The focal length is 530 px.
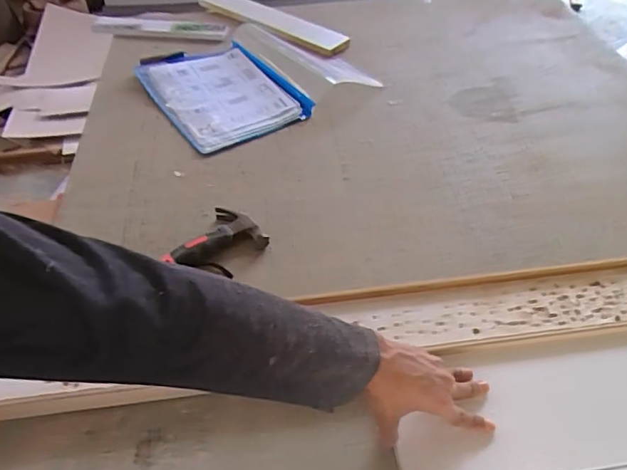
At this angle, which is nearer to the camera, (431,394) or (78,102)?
(431,394)

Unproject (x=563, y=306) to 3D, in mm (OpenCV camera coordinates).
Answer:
(336, 96, 699)

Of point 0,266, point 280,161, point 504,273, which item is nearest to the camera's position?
point 0,266

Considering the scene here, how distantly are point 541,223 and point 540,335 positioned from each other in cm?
23.2

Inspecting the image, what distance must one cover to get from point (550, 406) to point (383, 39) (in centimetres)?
90.7

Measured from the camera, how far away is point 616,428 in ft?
1.896

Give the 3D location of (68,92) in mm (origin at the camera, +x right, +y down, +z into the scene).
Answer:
(-1105, -645, 2407)

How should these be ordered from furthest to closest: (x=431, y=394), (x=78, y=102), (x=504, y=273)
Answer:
(x=78, y=102) → (x=504, y=273) → (x=431, y=394)

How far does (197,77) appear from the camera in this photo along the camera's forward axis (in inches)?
45.07

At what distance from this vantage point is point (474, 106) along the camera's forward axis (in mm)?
1051

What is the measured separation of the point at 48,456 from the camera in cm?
58.7

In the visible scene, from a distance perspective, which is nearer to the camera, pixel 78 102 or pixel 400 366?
pixel 400 366

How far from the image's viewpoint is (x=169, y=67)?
46.51 inches

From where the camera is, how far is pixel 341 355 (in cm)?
48.5

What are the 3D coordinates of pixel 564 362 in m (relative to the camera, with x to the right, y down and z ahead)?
(0.307, 0.156, 0.637)

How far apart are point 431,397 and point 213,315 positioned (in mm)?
258

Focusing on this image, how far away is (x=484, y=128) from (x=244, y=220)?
1.682 ft

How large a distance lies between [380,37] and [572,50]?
1.389 feet

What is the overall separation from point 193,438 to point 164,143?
601 millimetres

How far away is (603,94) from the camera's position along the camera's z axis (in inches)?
42.06

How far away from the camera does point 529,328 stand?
2.216ft

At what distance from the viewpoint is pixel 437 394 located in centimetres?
53.3

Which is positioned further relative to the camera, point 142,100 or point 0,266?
point 142,100
